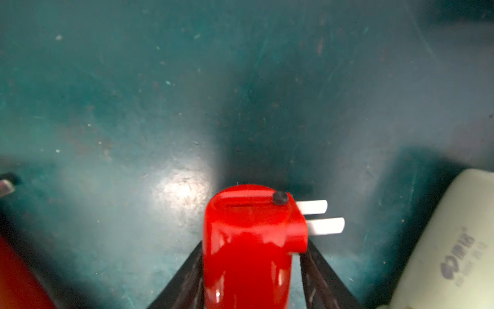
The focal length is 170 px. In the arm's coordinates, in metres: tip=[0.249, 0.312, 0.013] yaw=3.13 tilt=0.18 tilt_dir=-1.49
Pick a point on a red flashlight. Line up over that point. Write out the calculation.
Red flashlight: at (246, 241)
Spot straight below the gripper: (253, 250)
Gap right in the picture ≈ -0.002 m
Gap up in the picture ≈ 0.027 m
Picture right, in the arm's axes = (cos(yaw), sin(yaw)) = (cos(3.13), sin(3.13)) = (-1.000, 0.012)
Picture up, in the arm's axes = (-sin(yaw), cos(yaw)) = (-0.012, -1.000)
Move = gap right × picture right + gap up × picture up = -0.002 × (-1.000, 0.012) + 0.027 × (-0.012, -1.000) = (0.002, -0.027) m
Target = tip + move = (0.249, 0.312) + (0.002, -0.027) = (0.251, 0.285) m
Distance to move = √(0.002² + (-0.027)²) = 0.027 m
Lined up before moving (within 0.02 m)? 0.027 ≥ 0.02, so no
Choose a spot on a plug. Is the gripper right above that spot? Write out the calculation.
Plug: at (325, 226)
Spot straight below the gripper: (253, 250)
Gap right in the picture ≈ 0.038 m
Gap up in the picture ≈ 0.014 m
Picture right, in the arm's axes = (cos(yaw), sin(yaw)) = (cos(3.13), sin(3.13)) = (-1.000, 0.012)
Picture up, in the arm's axes = (-sin(yaw), cos(yaw)) = (-0.012, -1.000)
Move = gap right × picture right + gap up × picture up = 0.038 × (-1.000, 0.012) + 0.014 × (-0.012, -1.000) = (-0.038, -0.014) m
Target = tip + move = (0.249, 0.312) + (-0.038, -0.014) = (0.211, 0.298) m
Distance to move = √((-0.038)² + (-0.014)²) = 0.040 m
Lined up (within 0.02 m)? 0.040 ≥ 0.02, so no
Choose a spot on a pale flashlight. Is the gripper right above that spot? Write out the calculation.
Pale flashlight: at (441, 254)
Spot straight below the gripper: (253, 250)
Gap right in the picture ≈ 0.083 m
Gap up in the picture ≈ 0.014 m, after correcting for the viewing angle (in raw pixels, the point is below the landing spot)
Picture right, in the arm's axes = (cos(yaw), sin(yaw)) = (cos(3.13), sin(3.13)) = (-1.000, 0.012)
Picture up, in the arm's axes = (-sin(yaw), cos(yaw)) = (-0.012, -1.000)
Move = gap right × picture right + gap up × picture up = 0.083 × (-1.000, 0.012) + 0.014 × (-0.012, -1.000) = (-0.083, -0.013) m
Target = tip + move = (0.249, 0.312) + (-0.083, -0.013) = (0.166, 0.299) m
Distance to move = √((-0.083)² + (-0.013)²) = 0.084 m
Lined up (within 0.02 m)? 0.084 ≥ 0.02, so no
